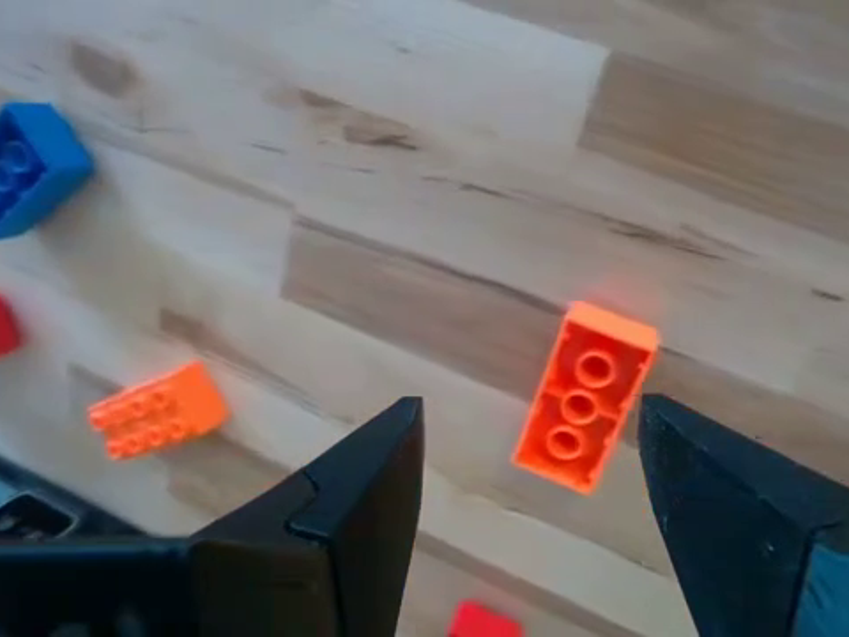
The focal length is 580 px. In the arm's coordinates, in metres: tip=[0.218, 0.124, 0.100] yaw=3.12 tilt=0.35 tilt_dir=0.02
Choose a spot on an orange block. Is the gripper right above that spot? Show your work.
Orange block: at (604, 353)
Spot straight below the gripper: (620, 265)
Gap right in the image ≈ 0.001 m
Gap up in the image ≈ -0.024 m
Image right, in the arm's axes = (cos(yaw), sin(yaw)) = (cos(3.12), sin(3.12)) = (-1.000, 0.022)
Image up, in the arm's axes = (-sin(yaw), cos(yaw)) = (-0.022, -1.000)
Move = gap right * image right + gap up * image up = 0.001 * (-1.000, 0.022) + (-0.024) * (-0.022, -1.000) = (0.000, 0.024) m
Goal = tip + move = (0.218, 0.124) + (0.000, 0.024) = (0.218, 0.148) m
Length of the move = sqrt(0.000^2 + 0.024^2) = 0.024 m
Lined up (within 0.02 m)? 0.024 >= 0.02, so no
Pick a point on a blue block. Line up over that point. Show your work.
Blue block: at (25, 165)
Spot straight below the gripper: (620, 265)
Gap right in the image ≈ -0.251 m
Gap up in the image ≈ 0.030 m
Image right, in the arm's axes = (cos(yaw), sin(yaw)) = (cos(3.12), sin(3.12)) = (-1.000, 0.022)
Image up, in the arm's axes = (-sin(yaw), cos(yaw)) = (-0.022, -1.000)
Move = gap right * image right + gap up * image up = -0.251 * (-1.000, 0.022) + 0.030 * (-0.022, -1.000) = (0.250, -0.036) m
Goal = tip + move = (0.218, 0.124) + (0.250, -0.036) = (0.468, 0.088) m
Length of the move = sqrt(0.250^2 + (-0.036)^2) = 0.253 m
Lined up before the move (within 0.02 m)? 0.253 >= 0.02, so no
